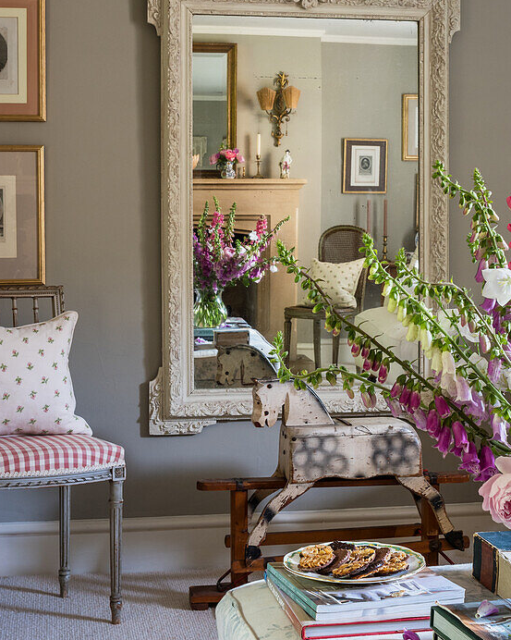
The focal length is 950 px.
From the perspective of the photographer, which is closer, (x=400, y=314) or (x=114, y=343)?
(x=400, y=314)

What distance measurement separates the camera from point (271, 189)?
365 centimetres

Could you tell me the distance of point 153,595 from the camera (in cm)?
342

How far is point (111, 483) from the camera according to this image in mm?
3125

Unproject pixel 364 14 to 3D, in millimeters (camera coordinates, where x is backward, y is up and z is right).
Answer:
(-3632, 1184, 422)

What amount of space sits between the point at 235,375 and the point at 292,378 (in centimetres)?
243

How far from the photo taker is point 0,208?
11.6 ft

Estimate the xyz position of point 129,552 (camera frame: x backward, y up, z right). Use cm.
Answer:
(-369, -88, -47)

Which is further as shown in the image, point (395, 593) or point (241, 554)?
point (241, 554)

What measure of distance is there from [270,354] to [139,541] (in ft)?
2.92

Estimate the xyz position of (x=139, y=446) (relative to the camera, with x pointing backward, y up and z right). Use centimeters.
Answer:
(-369, -48, -44)

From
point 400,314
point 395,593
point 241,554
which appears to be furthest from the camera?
point 241,554

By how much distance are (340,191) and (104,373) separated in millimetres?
1138

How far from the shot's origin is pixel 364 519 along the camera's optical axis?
3.83m

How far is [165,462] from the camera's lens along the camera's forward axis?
12.2ft

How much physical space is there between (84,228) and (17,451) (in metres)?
0.95

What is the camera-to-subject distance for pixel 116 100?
3575mm

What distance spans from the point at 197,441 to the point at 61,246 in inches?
35.7

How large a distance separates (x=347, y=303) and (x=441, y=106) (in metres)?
0.85

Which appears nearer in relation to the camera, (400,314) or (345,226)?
(400,314)

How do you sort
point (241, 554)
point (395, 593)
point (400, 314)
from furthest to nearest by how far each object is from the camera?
point (241, 554) → point (395, 593) → point (400, 314)

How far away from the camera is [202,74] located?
358 cm

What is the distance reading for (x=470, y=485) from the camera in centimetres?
389
